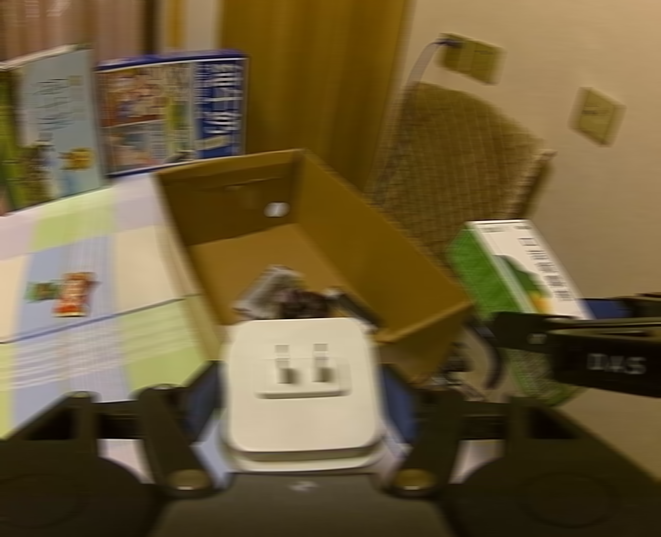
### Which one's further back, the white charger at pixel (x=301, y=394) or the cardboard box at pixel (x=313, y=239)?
I think the cardboard box.

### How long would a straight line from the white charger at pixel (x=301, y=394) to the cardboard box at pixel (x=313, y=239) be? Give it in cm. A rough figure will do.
~44 centimetres

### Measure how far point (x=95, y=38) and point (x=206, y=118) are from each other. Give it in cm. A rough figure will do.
97 centimetres

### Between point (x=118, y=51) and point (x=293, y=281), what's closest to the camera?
Point (x=293, y=281), it seems.

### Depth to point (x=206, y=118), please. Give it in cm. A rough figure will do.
Depth: 66 centimetres.

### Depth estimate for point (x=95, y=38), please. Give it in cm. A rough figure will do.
Around 105 centimetres.

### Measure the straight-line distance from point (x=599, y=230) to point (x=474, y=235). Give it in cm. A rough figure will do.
~60 centimetres

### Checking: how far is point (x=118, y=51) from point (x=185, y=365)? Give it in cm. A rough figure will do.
The distance is about 138 centimetres.

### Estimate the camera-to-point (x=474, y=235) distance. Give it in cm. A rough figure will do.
21 centimetres, roughly.

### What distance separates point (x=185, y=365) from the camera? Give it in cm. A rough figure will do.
The camera is 37 centimetres from point (x=185, y=365).

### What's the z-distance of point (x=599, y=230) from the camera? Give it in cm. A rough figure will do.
It's about 60 centimetres away.

